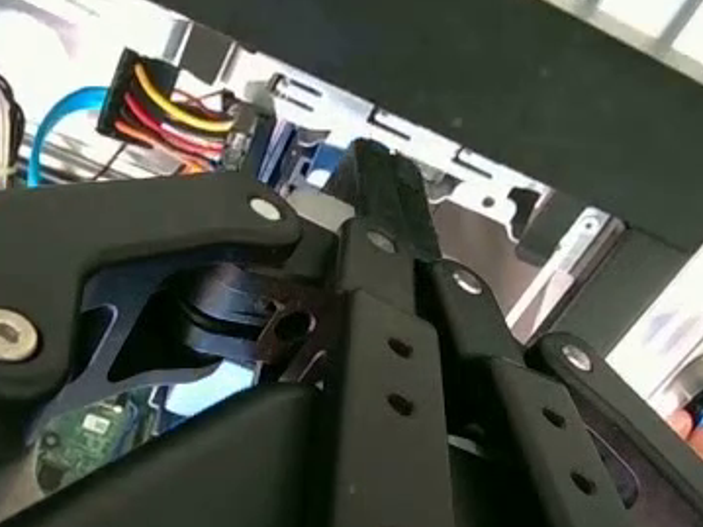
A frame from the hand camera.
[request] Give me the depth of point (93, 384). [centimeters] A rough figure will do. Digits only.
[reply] 10
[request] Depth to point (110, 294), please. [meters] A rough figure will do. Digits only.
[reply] 0.09
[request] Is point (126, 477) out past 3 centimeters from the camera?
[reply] Yes.
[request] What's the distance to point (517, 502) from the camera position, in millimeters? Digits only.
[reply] 87
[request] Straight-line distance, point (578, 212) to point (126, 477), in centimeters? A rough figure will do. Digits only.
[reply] 14
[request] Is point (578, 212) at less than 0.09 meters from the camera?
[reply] No.
